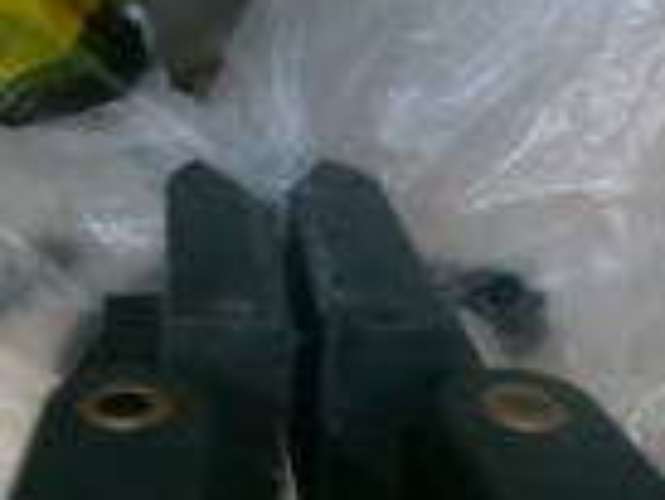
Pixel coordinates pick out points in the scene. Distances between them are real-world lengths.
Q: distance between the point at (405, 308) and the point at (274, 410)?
1.2 centimetres
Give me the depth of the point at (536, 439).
7.2 centimetres
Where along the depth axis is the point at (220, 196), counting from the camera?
10.2 centimetres
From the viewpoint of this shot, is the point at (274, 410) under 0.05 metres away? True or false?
false
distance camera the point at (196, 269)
8.6 centimetres
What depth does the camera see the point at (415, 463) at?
8.0 centimetres
